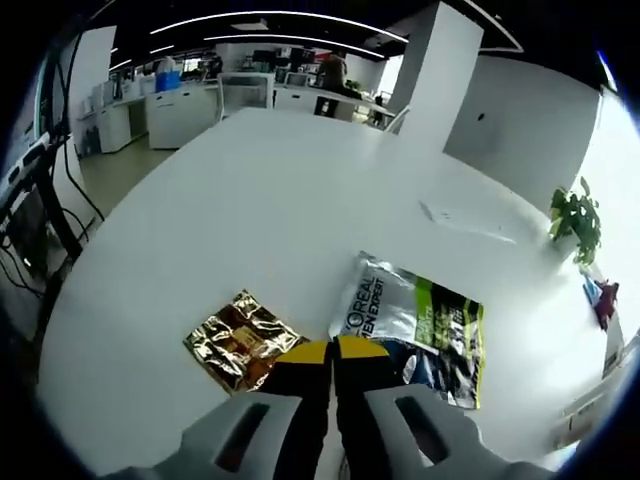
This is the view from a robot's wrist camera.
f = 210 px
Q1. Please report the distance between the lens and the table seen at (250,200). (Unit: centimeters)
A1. Roughly 23.4 centimeters.

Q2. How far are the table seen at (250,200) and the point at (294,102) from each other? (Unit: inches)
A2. Roughly 77.5 inches.

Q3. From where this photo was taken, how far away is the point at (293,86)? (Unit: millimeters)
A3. Roughly 2205 millimeters.

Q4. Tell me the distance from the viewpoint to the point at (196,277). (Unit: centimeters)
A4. Roughly 14.7 centimeters.

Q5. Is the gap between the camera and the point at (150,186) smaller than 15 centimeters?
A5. No.

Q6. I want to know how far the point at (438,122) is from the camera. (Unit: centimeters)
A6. Roughly 211.2 centimeters.

